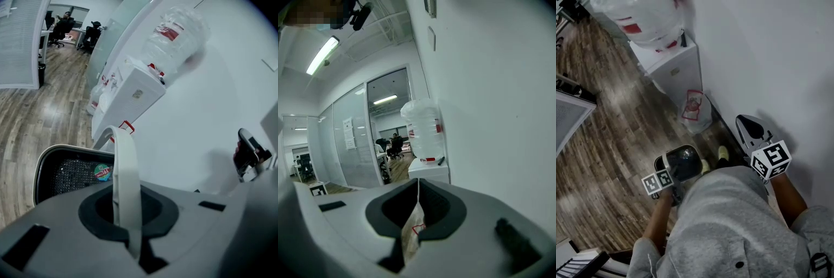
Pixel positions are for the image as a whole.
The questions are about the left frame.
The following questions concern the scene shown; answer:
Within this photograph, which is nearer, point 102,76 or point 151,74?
point 151,74

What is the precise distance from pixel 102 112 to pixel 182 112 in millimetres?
551

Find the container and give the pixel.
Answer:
[73, 174]

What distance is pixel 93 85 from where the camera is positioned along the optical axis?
3.442 feet

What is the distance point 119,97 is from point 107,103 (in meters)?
0.125

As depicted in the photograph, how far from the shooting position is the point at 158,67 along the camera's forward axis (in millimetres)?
370

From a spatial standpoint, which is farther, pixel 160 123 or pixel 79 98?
pixel 79 98

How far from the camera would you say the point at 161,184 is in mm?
493

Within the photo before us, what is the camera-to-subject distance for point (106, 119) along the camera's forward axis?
60.3cm

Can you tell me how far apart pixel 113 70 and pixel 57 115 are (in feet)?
2.849

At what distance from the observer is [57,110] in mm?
672

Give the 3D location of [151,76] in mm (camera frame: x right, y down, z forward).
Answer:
(77, -335, 388)

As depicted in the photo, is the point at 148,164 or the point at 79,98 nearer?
the point at 148,164

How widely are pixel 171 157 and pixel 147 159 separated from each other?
0.188 meters

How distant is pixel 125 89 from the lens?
421mm

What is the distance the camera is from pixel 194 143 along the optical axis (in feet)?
1.286

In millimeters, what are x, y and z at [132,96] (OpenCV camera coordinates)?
(-36, -267, 480)

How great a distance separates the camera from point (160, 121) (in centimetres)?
54.5
